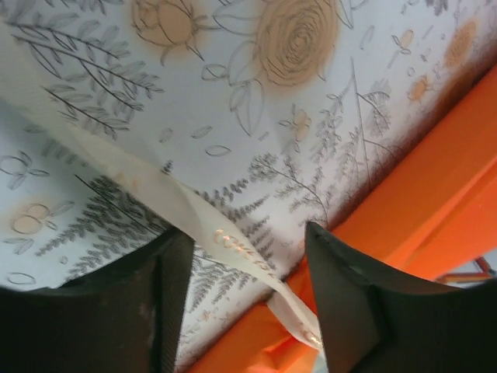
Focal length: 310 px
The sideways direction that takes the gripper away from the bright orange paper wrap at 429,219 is left.
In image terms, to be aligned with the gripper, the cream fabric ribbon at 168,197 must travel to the right.
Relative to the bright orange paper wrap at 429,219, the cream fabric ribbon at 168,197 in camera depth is closer.
